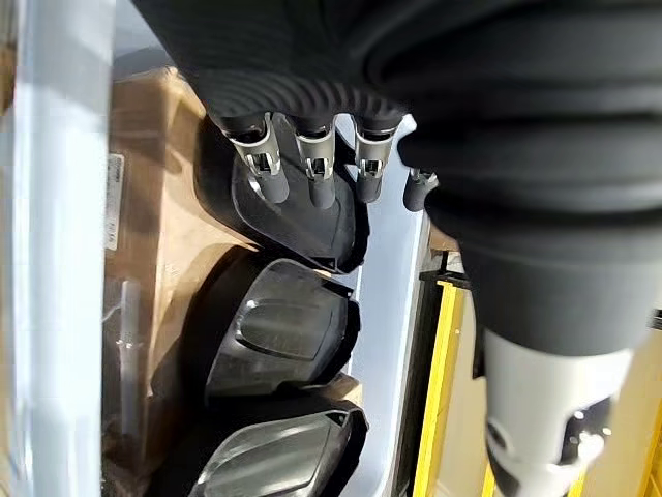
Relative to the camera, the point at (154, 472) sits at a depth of 250 mm.
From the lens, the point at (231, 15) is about 63 mm away.
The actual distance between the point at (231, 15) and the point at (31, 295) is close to 139 mm.
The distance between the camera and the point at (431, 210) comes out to 69 mm.
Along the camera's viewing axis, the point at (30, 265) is 130 mm out.
